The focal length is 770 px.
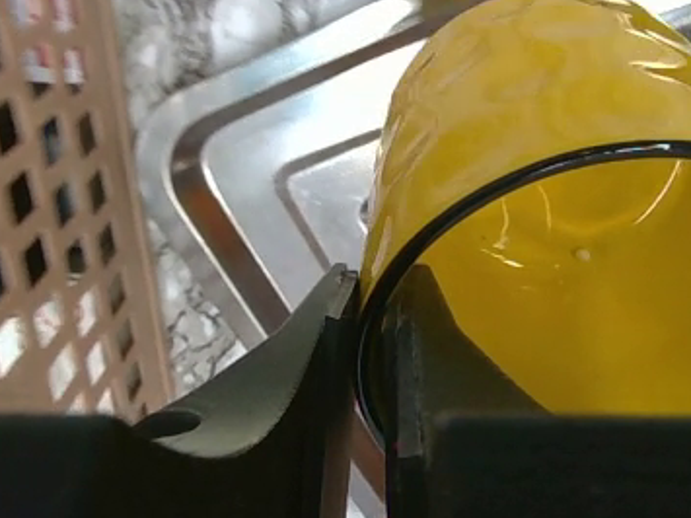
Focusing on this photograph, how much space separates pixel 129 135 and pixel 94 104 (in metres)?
0.025

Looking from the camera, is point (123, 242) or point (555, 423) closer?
point (555, 423)

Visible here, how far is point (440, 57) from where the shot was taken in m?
0.158

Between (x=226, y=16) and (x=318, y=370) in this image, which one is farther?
(x=226, y=16)

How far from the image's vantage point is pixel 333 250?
0.287 meters

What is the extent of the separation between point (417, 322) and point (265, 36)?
0.535 feet

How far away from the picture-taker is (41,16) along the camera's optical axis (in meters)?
0.211

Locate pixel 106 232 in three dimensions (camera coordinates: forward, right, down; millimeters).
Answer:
(268, -81, -9)

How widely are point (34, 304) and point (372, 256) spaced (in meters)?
0.132

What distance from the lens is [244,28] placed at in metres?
0.246

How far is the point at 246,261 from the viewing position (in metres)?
0.292

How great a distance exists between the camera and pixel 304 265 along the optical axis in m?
0.293

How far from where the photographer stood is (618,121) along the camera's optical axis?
10.9 cm

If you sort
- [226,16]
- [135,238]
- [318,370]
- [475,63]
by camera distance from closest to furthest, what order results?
[318,370]
[475,63]
[226,16]
[135,238]

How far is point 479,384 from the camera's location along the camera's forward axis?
8.7cm

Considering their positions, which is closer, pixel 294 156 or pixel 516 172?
pixel 516 172

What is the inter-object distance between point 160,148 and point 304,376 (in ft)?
0.617

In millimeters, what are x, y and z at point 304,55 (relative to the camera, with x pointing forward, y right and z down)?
(239, -13, -64)

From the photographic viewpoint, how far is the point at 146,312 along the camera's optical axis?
306 mm

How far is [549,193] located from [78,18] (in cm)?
14.9

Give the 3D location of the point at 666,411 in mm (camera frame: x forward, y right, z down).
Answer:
(156, 67, 32)

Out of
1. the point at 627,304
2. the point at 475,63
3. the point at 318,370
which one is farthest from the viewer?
the point at 627,304

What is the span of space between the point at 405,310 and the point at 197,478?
7.4cm
